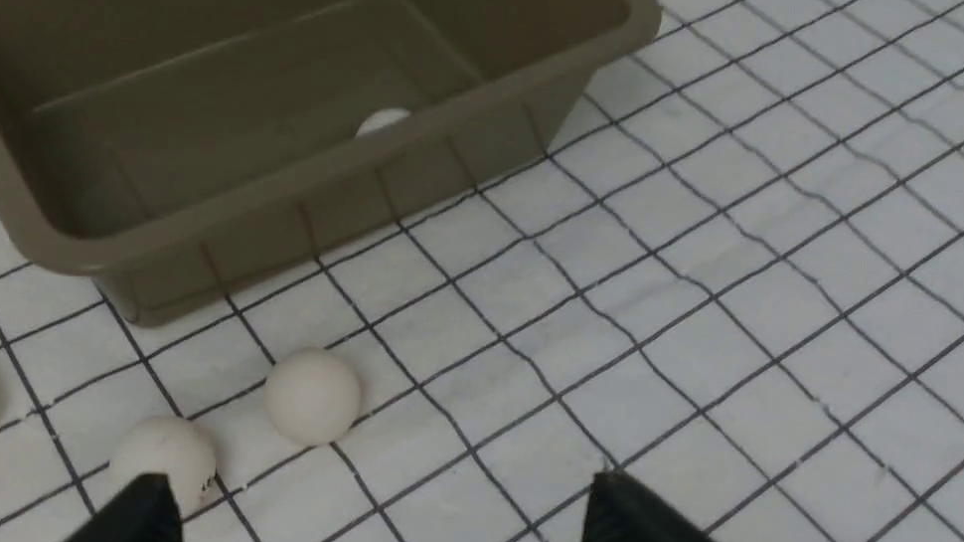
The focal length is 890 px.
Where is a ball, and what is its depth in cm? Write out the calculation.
Location: (312, 383)
Opposite edges: (269, 375), (356, 419)
Size in pixels = √((356 - 269)² + (419 - 375)²) = 97 px
True size ≈ 4.0 cm
Distance from the camera = focal length × true size / size in pixels = 890 × 4.0 / 97 = 36.7 cm
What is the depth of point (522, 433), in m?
0.39
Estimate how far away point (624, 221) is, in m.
0.46
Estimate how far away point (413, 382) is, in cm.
40.4
